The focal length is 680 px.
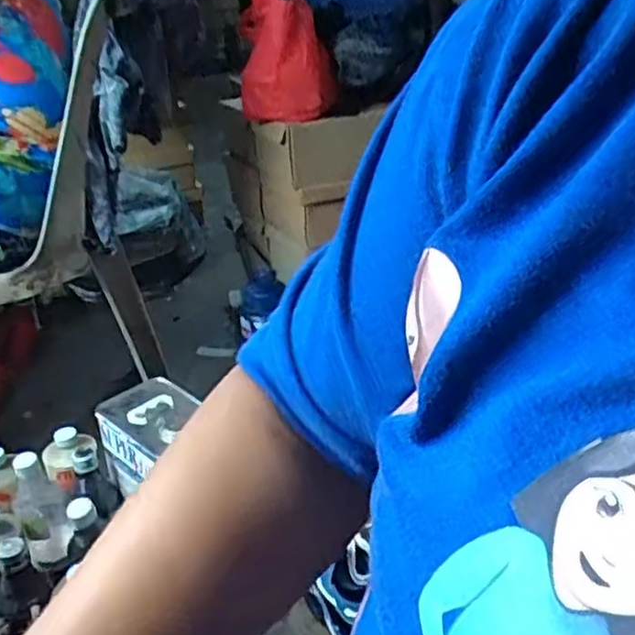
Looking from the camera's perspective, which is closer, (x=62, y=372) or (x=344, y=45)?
(x=344, y=45)

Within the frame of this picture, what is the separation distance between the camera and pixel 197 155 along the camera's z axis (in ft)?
7.59

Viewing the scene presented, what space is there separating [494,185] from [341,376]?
115 millimetres

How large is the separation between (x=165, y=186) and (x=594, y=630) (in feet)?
5.73

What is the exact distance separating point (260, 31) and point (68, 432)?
2.117ft

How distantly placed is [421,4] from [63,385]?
3.139 feet

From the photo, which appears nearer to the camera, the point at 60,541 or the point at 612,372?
the point at 612,372

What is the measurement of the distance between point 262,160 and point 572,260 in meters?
0.97

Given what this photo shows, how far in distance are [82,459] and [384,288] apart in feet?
2.45

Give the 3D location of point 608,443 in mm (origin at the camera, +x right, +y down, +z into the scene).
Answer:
(66, 28, 154)

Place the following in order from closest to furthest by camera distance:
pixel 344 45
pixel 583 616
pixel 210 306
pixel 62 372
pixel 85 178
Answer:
pixel 583 616, pixel 85 178, pixel 344 45, pixel 62 372, pixel 210 306

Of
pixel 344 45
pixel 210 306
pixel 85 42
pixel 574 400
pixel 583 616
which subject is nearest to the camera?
pixel 583 616

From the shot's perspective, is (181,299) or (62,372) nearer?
(62,372)

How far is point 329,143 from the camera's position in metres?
1.12

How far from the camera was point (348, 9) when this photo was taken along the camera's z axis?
1.12 m

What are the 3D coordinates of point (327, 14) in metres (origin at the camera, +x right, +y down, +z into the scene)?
(0.016, -0.491, 1.096)

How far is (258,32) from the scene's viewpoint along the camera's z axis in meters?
1.00

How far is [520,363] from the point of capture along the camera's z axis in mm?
177

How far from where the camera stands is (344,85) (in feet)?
3.64

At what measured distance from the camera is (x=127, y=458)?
0.89m

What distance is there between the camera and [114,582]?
0.26 m

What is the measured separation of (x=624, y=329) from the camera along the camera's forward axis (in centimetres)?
15.9

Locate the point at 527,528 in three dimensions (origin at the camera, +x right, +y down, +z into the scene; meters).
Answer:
(0.047, 0.047, 0.154)
